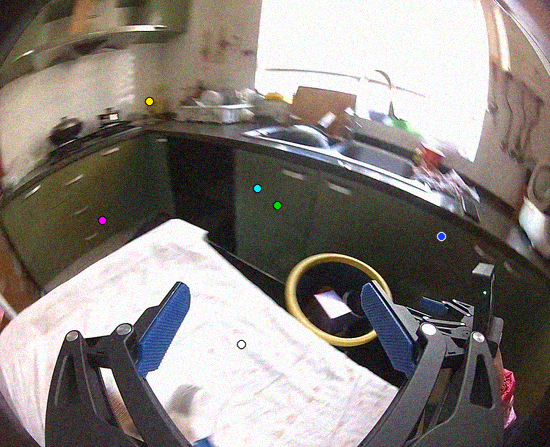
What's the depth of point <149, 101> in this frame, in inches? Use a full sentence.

Judging by eye, point <149, 101> is 60.0 inches from the camera.

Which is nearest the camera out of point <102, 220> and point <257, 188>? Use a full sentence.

Of point <257, 188> and point <102, 220>, the one nearer the lens is point <257, 188>.

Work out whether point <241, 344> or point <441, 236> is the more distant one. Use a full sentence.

When point <241, 344> and point <441, 236> are compared by camera distance, the farther is point <441, 236>.

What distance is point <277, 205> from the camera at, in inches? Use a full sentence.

Relative to the camera, point <277, 205> sits at a depth of 35.8 inches.

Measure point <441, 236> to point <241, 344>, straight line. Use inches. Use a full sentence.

The vector from point <441, 236> to point <241, 344> has a length of 27.4 inches.

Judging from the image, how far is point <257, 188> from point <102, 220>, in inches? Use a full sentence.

A string stretched from point <257, 188> to point <102, 220> would measure 47.5 inches.

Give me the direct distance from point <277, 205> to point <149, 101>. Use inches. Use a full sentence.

A string stretched from point <277, 205> to point <149, 101> would measure 69.5 inches.

